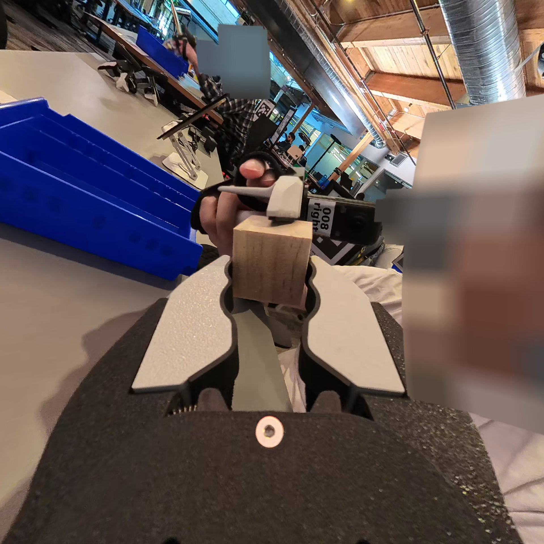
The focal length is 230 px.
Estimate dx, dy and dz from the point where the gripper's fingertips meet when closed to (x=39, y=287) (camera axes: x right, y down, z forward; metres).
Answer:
(-0.273, 0.026, 0.124)

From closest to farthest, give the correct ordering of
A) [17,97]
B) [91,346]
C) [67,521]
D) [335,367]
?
[67,521]
[335,367]
[91,346]
[17,97]

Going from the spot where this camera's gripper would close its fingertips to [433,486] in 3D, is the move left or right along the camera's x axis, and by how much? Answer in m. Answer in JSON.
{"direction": "right", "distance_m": 0.031}

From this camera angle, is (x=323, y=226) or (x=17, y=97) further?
(x=17, y=97)

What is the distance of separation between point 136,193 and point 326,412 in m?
0.55

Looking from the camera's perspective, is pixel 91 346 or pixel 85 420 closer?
pixel 85 420

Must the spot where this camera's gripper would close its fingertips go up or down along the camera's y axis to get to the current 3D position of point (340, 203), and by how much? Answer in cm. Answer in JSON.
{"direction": "up", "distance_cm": 6.4}

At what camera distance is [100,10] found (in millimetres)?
4356

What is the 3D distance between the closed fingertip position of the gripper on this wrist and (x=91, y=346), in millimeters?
254

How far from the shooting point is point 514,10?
181.6cm

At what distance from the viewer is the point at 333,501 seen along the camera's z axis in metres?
0.04

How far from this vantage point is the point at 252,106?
6.731 ft

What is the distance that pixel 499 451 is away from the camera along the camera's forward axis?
0.25m

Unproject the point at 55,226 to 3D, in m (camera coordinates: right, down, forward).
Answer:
(-0.287, -0.060, 0.303)

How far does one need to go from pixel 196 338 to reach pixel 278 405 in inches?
14.24

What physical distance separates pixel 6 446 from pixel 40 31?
4938mm

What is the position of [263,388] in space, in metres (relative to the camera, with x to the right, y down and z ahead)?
(-0.014, 0.194, 0.380)

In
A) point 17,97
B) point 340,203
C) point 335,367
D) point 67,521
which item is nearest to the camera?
point 67,521

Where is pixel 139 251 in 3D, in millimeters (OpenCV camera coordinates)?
(-204, -32, 351)

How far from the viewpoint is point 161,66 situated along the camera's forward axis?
1532 millimetres

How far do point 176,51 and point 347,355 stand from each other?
2.42 m

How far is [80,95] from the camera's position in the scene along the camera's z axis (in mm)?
780

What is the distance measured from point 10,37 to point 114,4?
341.2cm

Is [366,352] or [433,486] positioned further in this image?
[366,352]

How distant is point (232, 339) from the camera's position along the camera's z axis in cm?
7.6

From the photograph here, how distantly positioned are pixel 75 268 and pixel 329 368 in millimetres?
378

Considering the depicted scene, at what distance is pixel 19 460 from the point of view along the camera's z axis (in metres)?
0.18
